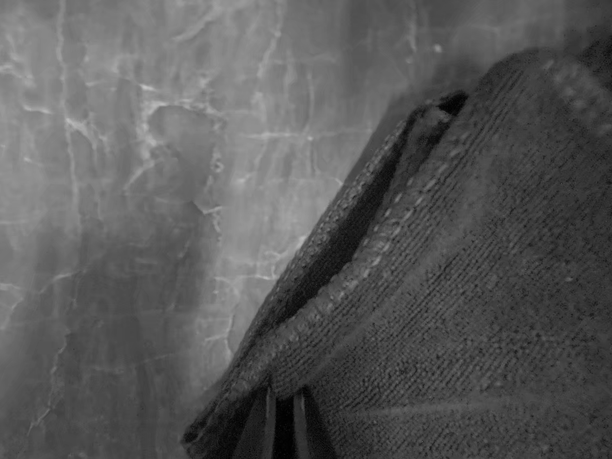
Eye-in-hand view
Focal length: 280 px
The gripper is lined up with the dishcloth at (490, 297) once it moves 6.1 centimeters right and 3.7 centimeters up.
